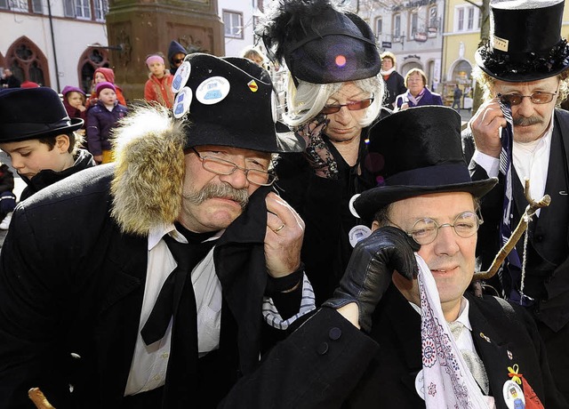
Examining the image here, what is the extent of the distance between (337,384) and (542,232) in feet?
5.33

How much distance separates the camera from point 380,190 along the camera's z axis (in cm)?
179

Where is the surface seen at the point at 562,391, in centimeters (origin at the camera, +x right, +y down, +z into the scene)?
(148, 100, 247)

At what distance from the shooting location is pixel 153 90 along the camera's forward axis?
6.73 meters

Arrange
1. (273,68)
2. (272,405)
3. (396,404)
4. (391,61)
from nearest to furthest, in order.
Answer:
(272,405) → (396,404) → (273,68) → (391,61)

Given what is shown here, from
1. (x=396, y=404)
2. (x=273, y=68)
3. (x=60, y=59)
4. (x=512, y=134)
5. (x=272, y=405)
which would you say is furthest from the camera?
(x=60, y=59)

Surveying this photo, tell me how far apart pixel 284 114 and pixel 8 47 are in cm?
2651

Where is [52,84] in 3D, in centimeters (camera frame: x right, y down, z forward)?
(-1273, -657, 2542)

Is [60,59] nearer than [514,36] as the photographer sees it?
No

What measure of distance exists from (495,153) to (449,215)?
2.50 feet

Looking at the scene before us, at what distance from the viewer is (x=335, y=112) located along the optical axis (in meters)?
2.50

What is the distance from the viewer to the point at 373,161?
6.53 feet

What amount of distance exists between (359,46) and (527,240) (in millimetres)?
1363

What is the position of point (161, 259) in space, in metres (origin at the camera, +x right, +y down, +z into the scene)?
(-0.52, 0.23, 1.97)

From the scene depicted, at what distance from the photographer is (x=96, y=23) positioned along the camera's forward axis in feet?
87.9

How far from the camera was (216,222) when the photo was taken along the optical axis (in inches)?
75.4

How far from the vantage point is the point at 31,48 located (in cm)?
2480

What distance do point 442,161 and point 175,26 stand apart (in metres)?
7.28

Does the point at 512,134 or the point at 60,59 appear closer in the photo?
the point at 512,134

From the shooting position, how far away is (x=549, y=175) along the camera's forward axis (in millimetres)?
2443

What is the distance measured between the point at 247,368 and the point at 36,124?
2137 mm

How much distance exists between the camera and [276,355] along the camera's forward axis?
1.46m

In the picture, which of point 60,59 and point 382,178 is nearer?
point 382,178
